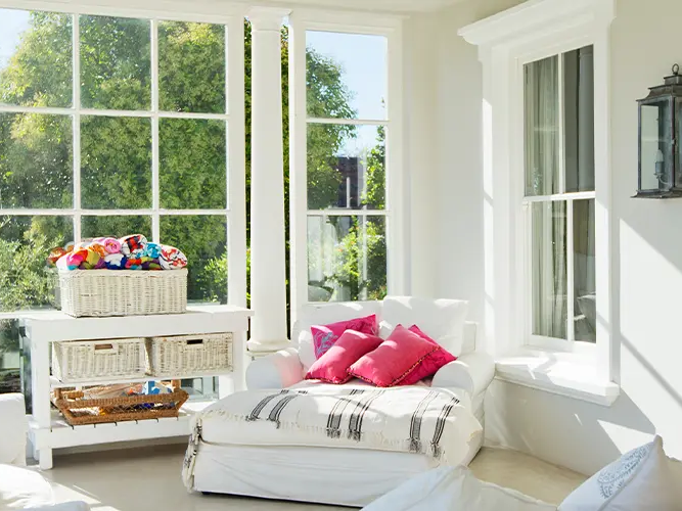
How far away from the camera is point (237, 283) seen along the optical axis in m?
5.20

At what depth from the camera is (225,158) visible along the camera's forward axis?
17.3 ft

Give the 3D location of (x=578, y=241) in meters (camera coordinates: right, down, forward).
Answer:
(1.16, -0.07, 4.58)

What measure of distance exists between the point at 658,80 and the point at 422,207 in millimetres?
1875

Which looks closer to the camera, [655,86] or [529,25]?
[655,86]

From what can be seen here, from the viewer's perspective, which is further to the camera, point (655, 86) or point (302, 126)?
point (302, 126)

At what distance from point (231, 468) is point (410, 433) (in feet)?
2.62

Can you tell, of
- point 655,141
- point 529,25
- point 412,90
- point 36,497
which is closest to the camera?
point 36,497

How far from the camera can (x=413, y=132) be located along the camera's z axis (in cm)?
551

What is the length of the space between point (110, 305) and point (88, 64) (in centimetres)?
133

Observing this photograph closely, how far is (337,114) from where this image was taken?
5.49 metres

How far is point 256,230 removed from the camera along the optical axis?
526 cm

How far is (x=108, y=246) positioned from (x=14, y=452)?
163cm

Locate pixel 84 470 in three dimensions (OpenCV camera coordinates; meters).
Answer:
(-1.23, 1.04, 4.43)

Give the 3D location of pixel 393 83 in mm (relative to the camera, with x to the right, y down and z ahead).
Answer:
(310, -1028, 5553)

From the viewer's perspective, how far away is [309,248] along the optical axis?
17.8 ft

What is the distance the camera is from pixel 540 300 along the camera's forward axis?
16.1 feet

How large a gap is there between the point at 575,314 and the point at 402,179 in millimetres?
1414

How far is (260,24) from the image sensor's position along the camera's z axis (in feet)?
17.2

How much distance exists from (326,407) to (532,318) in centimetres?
159

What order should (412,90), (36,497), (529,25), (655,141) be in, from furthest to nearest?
1. (412,90)
2. (529,25)
3. (655,141)
4. (36,497)

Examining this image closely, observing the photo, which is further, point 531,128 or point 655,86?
point 531,128

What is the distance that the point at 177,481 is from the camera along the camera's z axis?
13.9 ft
